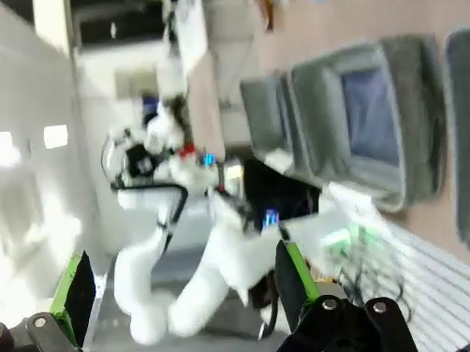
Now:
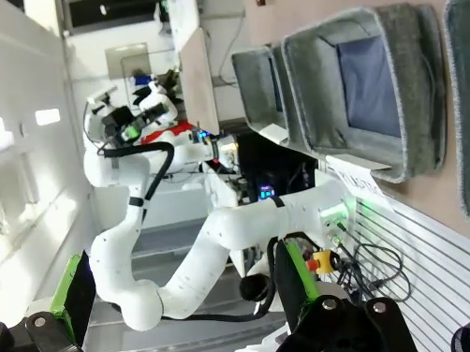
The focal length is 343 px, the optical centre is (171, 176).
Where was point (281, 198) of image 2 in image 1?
[285, 223]
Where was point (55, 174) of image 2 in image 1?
[61, 192]
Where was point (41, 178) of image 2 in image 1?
[47, 199]
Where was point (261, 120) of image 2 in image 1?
[267, 146]
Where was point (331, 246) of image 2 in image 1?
[334, 273]
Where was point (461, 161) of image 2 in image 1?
[456, 189]
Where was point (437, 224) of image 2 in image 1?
[437, 250]
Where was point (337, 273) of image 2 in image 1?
hidden
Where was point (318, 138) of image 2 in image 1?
[322, 165]
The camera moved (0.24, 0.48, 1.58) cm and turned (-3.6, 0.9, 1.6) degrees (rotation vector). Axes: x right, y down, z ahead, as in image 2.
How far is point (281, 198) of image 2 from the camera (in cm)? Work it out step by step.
Match in image 1: (285, 223)
Lens distortion: too large to triangulate
Depth by eye ≈ 94.0 cm
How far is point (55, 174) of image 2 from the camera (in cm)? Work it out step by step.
Match in image 1: (61, 192)
Lens distortion: small
Corrected for the turn = (61, 192) rotated by (3.6, -0.9, -1.6) degrees = (55, 174)
Disparity in x = 55 - 55 = 0 px, too small to triangulate
Depth by eye ≈ 425.9 cm
